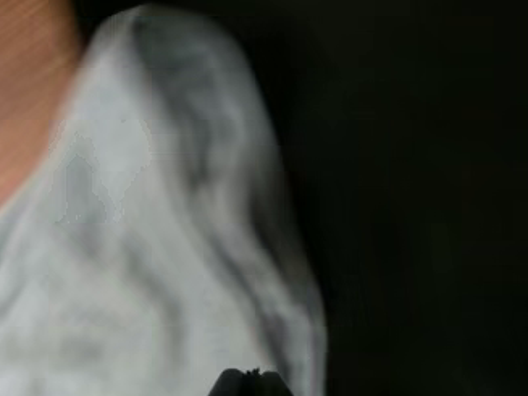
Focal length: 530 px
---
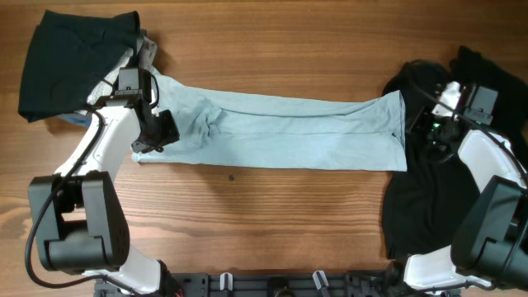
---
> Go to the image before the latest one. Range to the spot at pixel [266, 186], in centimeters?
13.9 centimeters
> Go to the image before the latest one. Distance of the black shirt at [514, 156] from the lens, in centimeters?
12.2 centimeters
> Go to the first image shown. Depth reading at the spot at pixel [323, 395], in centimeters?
13.9 centimeters
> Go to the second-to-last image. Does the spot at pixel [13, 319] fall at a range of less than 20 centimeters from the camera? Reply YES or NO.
YES
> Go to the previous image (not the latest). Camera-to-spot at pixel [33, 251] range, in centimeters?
16.1 centimeters
